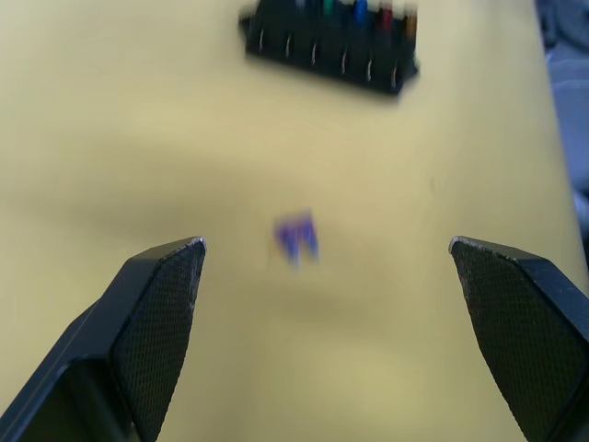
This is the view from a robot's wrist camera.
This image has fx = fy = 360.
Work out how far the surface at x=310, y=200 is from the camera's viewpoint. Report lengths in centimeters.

16.8

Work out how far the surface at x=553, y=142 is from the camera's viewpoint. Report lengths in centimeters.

22.5

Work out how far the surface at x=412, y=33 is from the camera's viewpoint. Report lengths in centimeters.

19.7

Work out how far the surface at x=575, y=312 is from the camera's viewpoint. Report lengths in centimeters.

6.1

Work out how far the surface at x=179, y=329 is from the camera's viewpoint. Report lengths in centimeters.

7.7

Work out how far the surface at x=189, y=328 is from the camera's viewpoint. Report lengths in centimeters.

8.5

